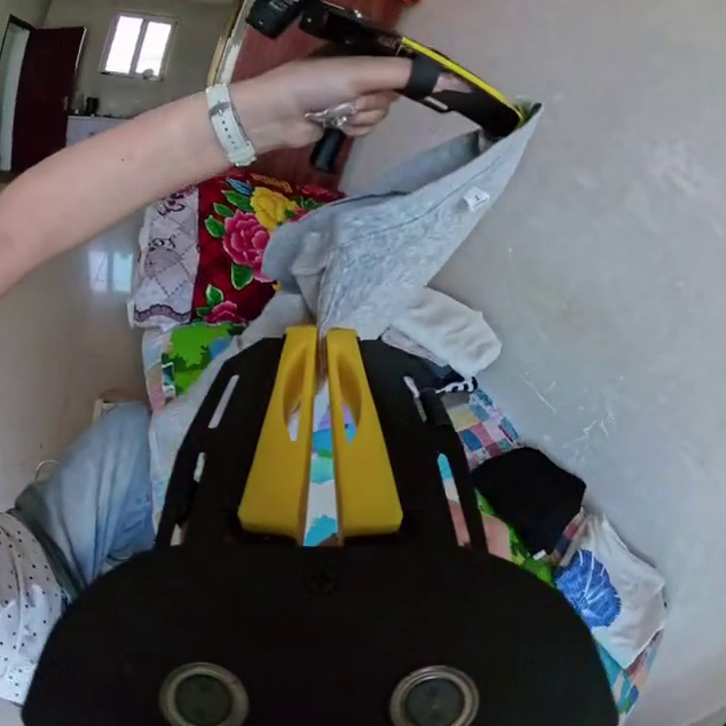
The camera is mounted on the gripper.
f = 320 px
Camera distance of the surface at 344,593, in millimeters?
Its depth is about 47 millimeters.
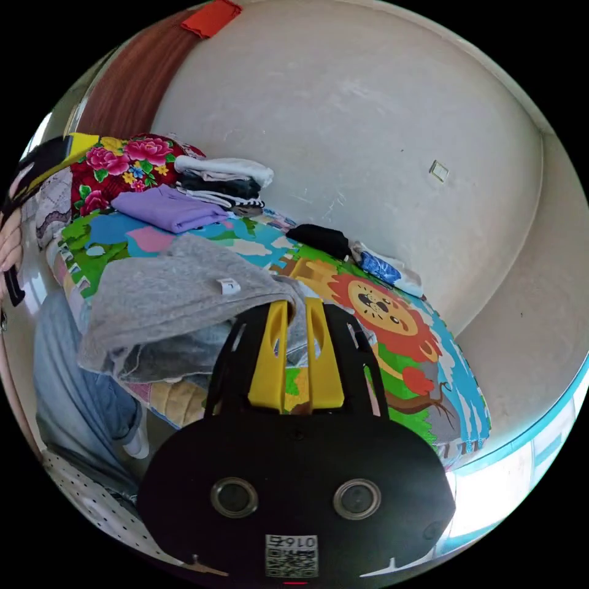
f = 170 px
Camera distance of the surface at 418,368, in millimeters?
Its depth is about 312 millimeters.
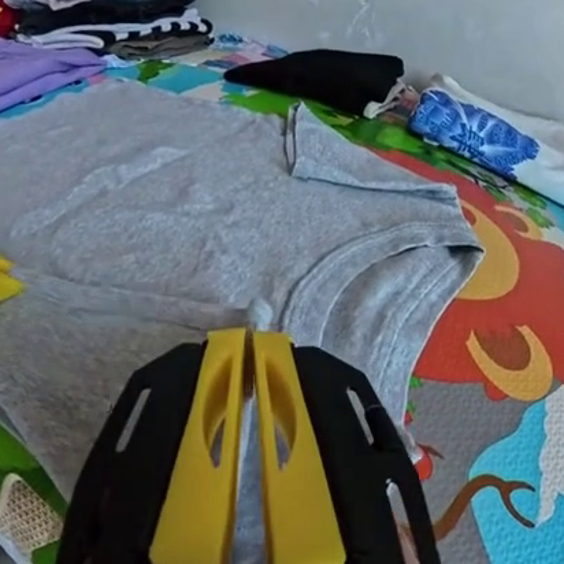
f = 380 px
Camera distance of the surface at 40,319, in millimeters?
Its depth is about 229 millimeters.
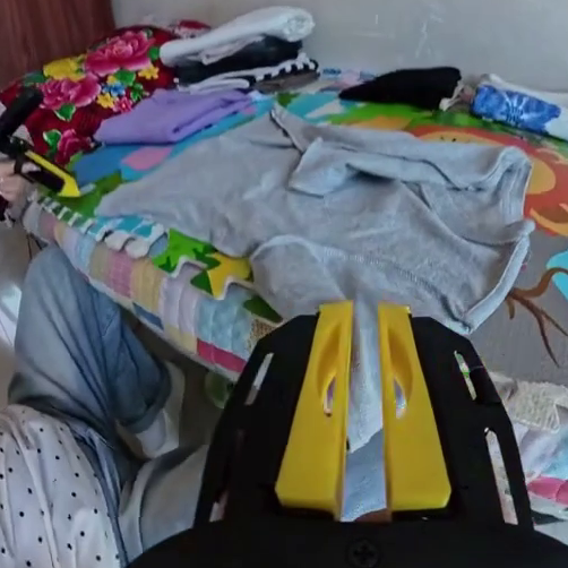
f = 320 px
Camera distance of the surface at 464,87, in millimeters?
Its depth is about 801 millimeters.
